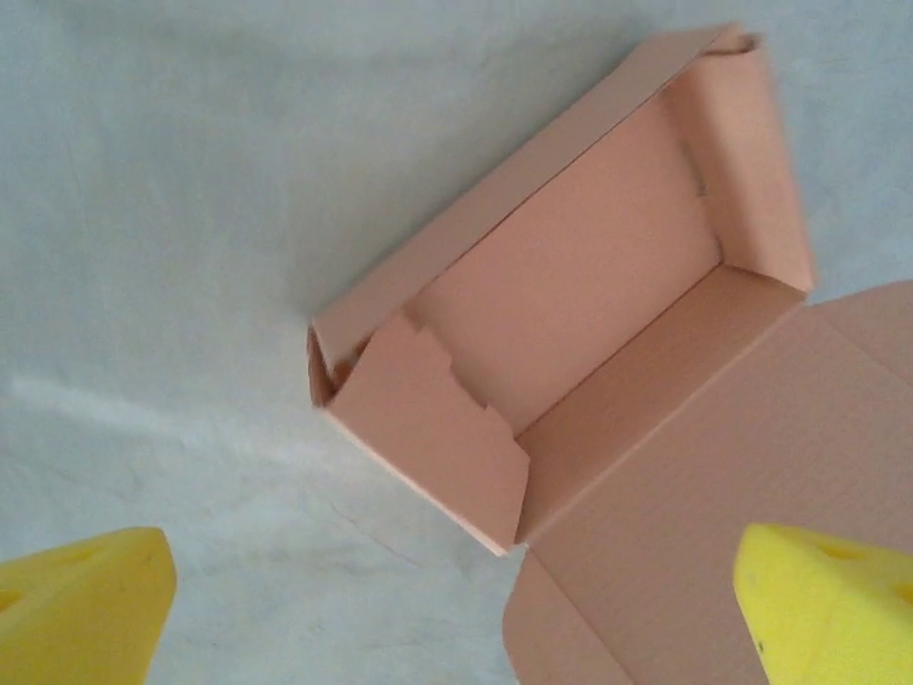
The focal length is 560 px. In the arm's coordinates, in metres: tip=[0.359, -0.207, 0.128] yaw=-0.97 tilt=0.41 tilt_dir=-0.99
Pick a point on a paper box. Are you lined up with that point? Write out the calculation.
Paper box: at (591, 363)
Where the gripper would land: (333, 346)
Error right in the picture ≈ 0.112 m
Error up in the picture ≈ -0.042 m
Picture right, in the arm's axes = (cos(yaw), sin(yaw)) = (cos(-0.97), sin(-0.97)) = (0.565, -0.825)
Picture up, in the arm's axes = (-sin(yaw), cos(yaw)) = (0.825, 0.565)
Move = error right × picture right + error up × picture up = 0.112 × (0.565, -0.825) + (-0.042) × (0.825, 0.565) = (0.029, -0.116) m
New position = tip + move = (0.359, -0.207) + (0.029, -0.116) = (0.388, -0.323) m
Length of the move = √(0.029² + (-0.116)²) = 0.120 m
Lined up (within 0.02 m)? 0.120 ≥ 0.02, so no
